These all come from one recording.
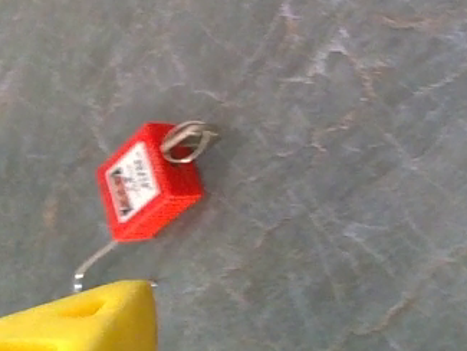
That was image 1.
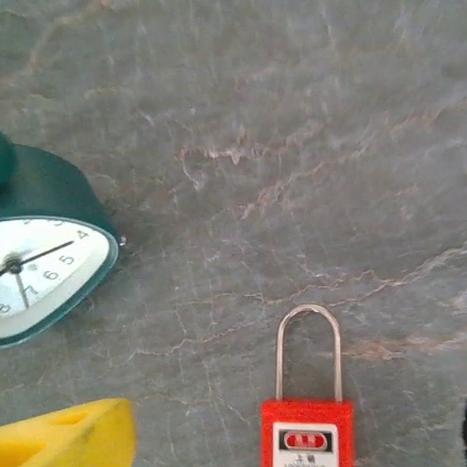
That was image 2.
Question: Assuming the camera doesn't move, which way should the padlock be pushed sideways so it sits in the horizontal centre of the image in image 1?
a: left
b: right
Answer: b

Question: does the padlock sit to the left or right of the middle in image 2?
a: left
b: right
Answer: b

